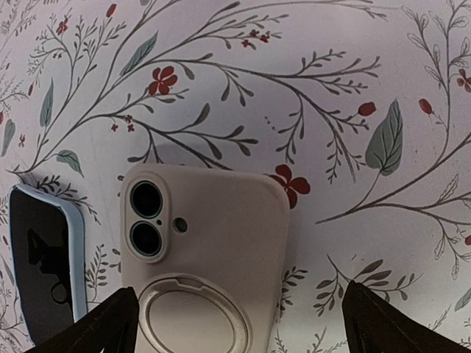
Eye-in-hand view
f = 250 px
What is the distance between the camera and the light blue phone case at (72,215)? Round it. 12 cm.
Determine the lateral and vertical displacement of the end effector required to align it with the light blue phone case in the end effector's frame. Round it. Left 9 cm; up 2 cm.
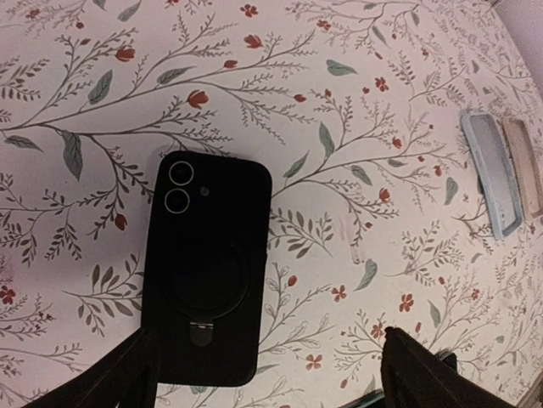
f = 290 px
What is the distance between the camera and the black phone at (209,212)? Round it. 18 cm.
Determine the lateral and vertical displacement of the end effector required to align it with the black phone in the end effector's frame. Round it. Left 4 cm; up 0 cm.
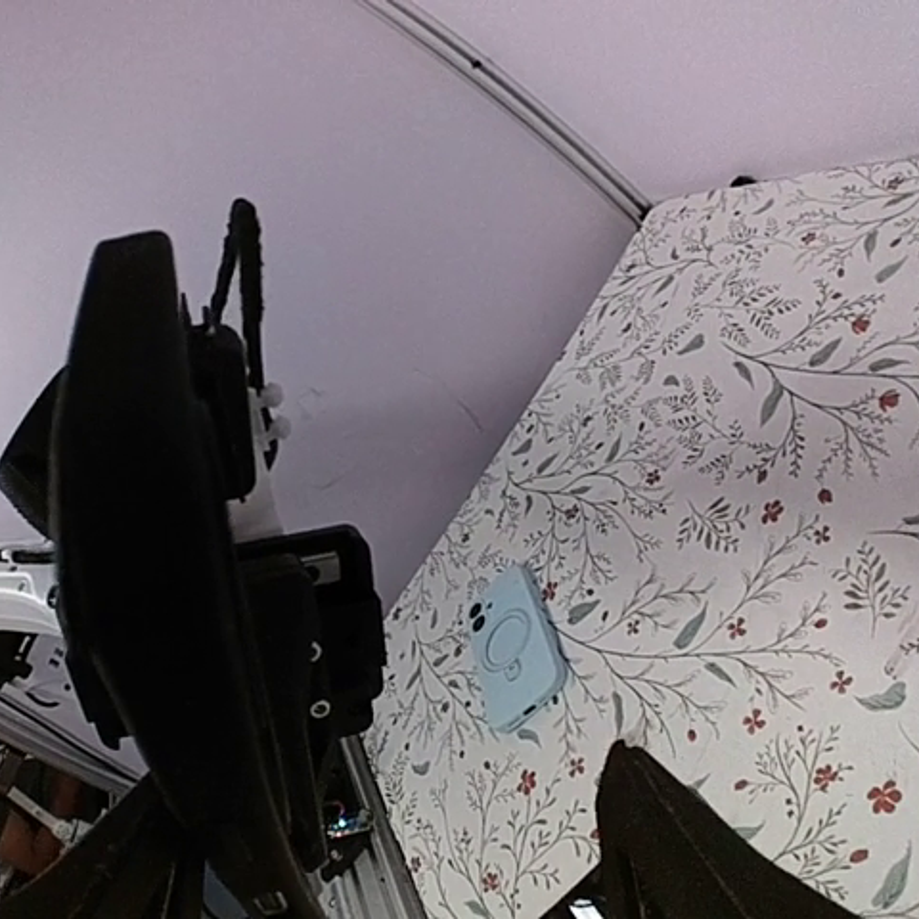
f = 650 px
What is the distance between the camera and the phone case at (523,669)? Round it. 48 cm.
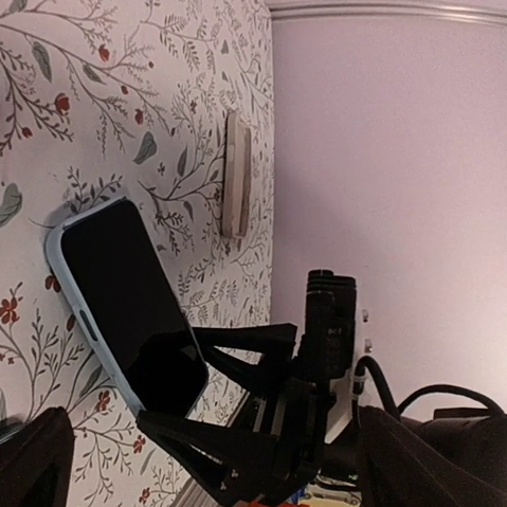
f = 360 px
What is the distance between the camera and the phone at (102,256)? Round it. 19 cm.
